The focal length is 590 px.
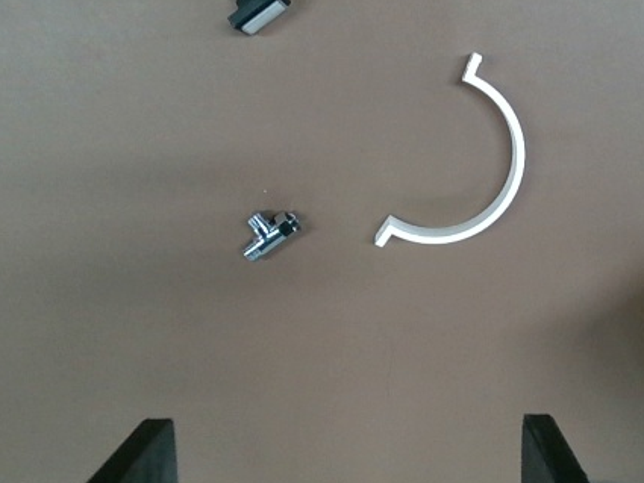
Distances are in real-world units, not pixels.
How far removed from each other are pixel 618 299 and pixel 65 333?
55.9 centimetres

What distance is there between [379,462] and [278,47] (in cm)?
43.8

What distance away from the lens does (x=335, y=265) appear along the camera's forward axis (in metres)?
0.58

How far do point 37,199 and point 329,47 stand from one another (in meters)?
0.32

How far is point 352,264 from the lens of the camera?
1.887 ft

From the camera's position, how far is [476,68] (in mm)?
493

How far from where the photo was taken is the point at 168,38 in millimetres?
534

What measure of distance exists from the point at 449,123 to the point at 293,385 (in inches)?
12.23

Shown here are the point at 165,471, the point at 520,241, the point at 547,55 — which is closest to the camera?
the point at 165,471

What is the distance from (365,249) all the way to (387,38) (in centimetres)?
19.7

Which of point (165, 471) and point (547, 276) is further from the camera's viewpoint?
point (547, 276)

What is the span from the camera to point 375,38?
509mm

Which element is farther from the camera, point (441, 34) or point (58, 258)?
point (58, 258)

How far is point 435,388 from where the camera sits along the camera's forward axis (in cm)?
60.4

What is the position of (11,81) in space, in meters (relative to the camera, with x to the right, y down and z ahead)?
(-0.284, -0.149, 0.566)

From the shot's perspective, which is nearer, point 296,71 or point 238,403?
point 296,71

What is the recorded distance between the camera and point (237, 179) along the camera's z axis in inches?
22.24

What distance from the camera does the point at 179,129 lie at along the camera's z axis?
1.831 feet

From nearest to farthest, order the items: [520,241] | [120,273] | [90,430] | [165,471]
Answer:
[165,471], [520,241], [120,273], [90,430]

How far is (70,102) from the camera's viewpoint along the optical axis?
56.4 cm

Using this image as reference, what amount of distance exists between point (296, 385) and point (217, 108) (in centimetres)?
29.0

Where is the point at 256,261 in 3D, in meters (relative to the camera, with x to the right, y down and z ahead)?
(-0.062, 0.019, 0.587)

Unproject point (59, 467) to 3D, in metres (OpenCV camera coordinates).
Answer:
(-0.284, 0.246, 0.689)
